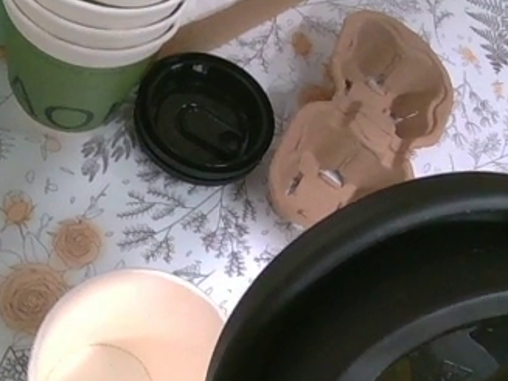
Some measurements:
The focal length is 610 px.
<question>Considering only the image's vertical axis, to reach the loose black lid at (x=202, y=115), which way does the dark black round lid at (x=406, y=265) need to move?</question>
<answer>up</answer>
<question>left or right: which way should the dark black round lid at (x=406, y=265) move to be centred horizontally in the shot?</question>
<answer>left</answer>
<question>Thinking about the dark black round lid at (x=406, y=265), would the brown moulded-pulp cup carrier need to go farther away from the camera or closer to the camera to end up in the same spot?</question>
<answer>closer</answer>
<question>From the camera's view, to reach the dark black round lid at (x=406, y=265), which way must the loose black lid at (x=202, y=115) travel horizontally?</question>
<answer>right</answer>
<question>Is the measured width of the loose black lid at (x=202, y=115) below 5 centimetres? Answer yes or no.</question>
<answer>no</answer>
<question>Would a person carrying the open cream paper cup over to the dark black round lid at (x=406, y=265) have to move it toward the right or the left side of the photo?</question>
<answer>right</answer>
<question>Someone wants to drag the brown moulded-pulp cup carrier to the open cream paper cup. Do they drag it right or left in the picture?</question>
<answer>left</answer>
